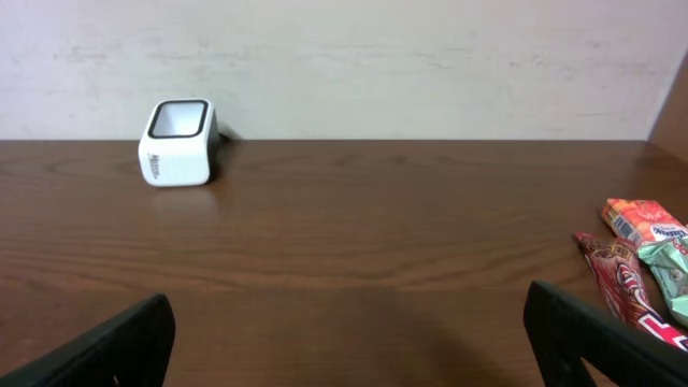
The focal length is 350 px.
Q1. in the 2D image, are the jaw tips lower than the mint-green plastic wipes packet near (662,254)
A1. Yes

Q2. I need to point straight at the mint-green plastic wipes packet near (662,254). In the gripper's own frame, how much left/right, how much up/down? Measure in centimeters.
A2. Right by 30.5 cm / down by 11.9 cm

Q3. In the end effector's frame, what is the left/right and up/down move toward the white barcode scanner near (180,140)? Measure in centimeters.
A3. Left by 21.4 cm / down by 5.6 cm

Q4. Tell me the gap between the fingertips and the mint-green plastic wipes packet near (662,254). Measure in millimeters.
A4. 387 mm

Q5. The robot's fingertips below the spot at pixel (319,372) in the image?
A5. No

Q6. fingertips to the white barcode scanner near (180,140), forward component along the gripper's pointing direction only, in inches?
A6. 14.6 in

